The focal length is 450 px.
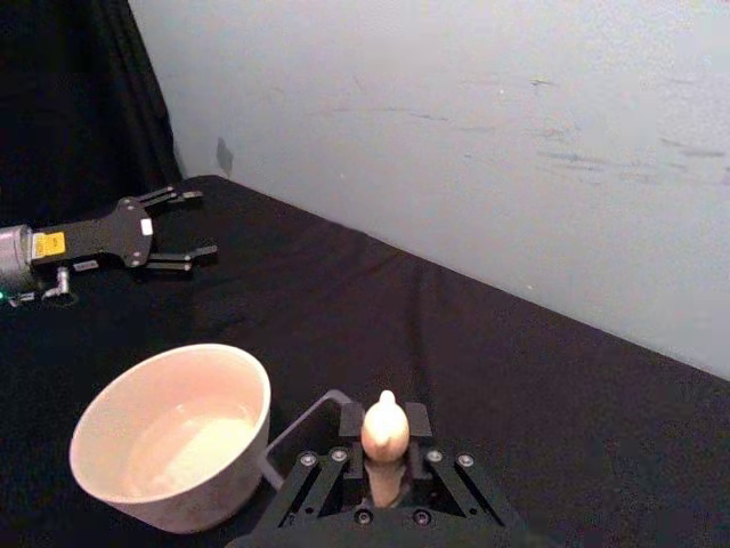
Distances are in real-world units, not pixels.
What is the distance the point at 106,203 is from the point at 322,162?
0.611 m

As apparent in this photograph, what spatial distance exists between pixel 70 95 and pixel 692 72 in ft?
3.276

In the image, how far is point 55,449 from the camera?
37.1 cm

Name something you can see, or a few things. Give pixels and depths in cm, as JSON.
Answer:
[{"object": "knob", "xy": [384, 425], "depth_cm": 14.0}]

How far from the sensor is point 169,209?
17.50 inches

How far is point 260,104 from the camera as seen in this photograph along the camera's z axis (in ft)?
2.256

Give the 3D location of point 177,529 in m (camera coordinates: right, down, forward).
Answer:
(-0.121, 0.167, 0.292)

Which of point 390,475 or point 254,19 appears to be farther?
point 254,19

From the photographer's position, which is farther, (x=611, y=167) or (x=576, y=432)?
(x=611, y=167)

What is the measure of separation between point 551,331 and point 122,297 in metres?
0.498

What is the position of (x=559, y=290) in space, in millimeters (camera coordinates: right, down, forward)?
(200, 16, 454)

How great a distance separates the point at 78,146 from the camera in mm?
909

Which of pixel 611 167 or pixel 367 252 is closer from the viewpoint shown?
pixel 611 167

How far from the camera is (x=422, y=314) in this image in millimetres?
474

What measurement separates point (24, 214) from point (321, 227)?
64.7 centimetres

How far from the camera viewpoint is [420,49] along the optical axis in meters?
0.445

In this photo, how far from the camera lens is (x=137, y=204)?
0.422m

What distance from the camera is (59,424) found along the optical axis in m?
0.392
